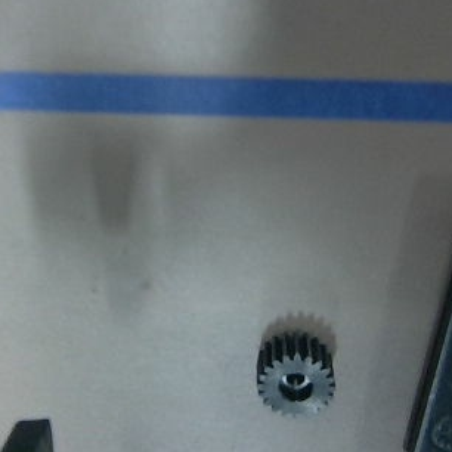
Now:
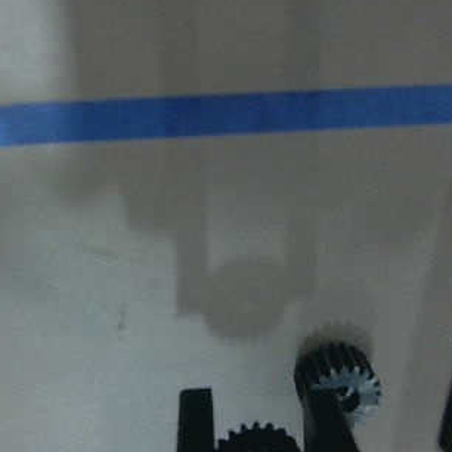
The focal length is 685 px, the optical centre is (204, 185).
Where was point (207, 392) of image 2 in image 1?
on the gripper
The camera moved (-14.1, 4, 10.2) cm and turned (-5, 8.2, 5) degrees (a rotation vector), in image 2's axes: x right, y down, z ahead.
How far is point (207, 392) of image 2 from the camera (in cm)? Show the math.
Same point in image 1: it moves with the camera, so can't triangulate
Estimated depth ~ 15.4 cm
